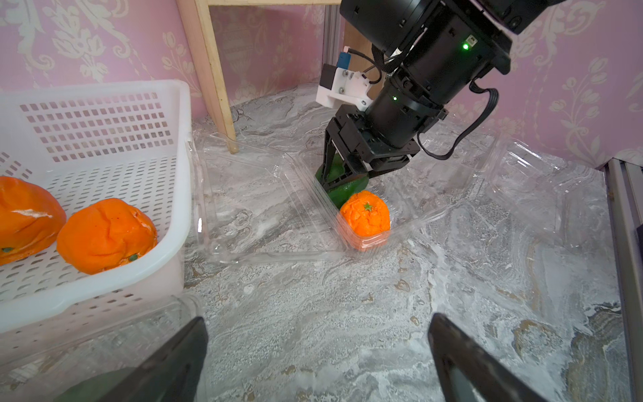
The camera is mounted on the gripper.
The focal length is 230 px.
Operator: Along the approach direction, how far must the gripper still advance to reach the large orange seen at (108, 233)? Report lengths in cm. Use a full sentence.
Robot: In the gripper's forward direction, the gap from the tips to the large orange seen at (108, 233) measures 10.3 cm.
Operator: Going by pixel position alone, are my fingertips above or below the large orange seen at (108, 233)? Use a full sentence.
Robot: The fingertips appear below the large orange seen at (108, 233) in the photo.
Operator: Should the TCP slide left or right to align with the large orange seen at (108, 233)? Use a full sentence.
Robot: Horizontally, the large orange seen at (108, 233) is offset from the gripper to the left.
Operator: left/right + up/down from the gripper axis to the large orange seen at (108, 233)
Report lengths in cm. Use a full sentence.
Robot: To line the gripper up with the large orange seen at (108, 233) in its own frame, it should move 18.7 cm to the left and 2.9 cm down.
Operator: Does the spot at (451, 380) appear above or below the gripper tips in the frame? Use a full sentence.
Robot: The spot at (451, 380) appears below the gripper tips in the frame.
